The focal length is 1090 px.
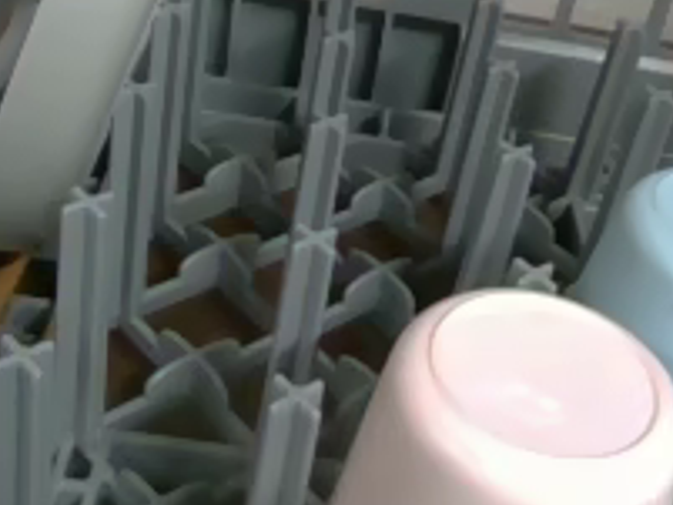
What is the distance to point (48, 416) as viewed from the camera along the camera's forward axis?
0.227 m

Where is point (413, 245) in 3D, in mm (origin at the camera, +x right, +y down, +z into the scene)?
(29, -3, 402)

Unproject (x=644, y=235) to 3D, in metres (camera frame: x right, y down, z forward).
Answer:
(0.073, -0.004, 0.253)

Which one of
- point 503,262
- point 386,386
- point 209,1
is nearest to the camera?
point 386,386

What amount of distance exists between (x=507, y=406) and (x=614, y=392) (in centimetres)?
2.3

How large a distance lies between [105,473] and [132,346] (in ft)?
0.171

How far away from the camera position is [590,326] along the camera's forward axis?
0.221 meters

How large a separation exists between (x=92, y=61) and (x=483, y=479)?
126 millimetres

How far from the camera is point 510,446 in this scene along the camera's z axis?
192mm

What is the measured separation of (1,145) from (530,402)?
0.438 ft

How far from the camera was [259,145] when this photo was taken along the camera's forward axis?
43.6 centimetres

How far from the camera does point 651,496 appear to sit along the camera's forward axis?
7.65 inches

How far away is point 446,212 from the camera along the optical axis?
424 millimetres

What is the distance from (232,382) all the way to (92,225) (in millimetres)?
89

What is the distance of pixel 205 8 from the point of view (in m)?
0.435

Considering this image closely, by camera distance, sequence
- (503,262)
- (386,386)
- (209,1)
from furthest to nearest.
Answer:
1. (209,1)
2. (503,262)
3. (386,386)

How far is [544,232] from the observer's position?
41.5 cm

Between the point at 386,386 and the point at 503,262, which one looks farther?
the point at 503,262

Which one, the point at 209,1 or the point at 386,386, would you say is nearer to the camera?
the point at 386,386

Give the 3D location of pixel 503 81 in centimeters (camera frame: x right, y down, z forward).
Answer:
(6.1, -6.2, 39.0)

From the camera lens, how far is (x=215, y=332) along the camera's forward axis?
347 mm

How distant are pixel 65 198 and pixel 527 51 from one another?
0.810ft
